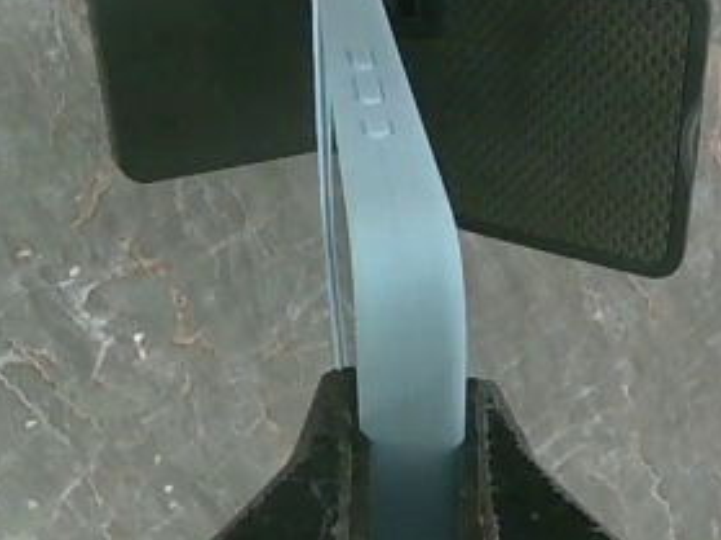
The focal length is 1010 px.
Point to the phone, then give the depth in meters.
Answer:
[391, 218], 0.110 meters

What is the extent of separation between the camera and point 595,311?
40.7 cm

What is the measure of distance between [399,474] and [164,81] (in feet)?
0.688

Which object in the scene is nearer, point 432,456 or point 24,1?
point 432,456

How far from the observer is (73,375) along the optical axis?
1.075 feet

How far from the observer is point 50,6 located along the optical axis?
283 millimetres

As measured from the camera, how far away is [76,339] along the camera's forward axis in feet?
1.061

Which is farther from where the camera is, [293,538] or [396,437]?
[396,437]

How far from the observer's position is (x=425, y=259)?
10.7 centimetres

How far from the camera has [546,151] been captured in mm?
231

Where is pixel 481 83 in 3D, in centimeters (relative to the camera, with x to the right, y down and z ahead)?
(2.9, -4.4, 23.6)

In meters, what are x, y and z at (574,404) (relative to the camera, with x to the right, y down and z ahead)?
(0.091, 0.057, 0.423)

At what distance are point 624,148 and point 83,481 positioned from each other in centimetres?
21.8

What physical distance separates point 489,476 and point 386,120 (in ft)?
0.172

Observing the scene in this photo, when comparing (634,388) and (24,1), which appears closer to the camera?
(24,1)

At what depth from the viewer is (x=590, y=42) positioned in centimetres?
21.6

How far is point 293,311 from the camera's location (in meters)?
0.351

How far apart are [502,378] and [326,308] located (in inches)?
3.44
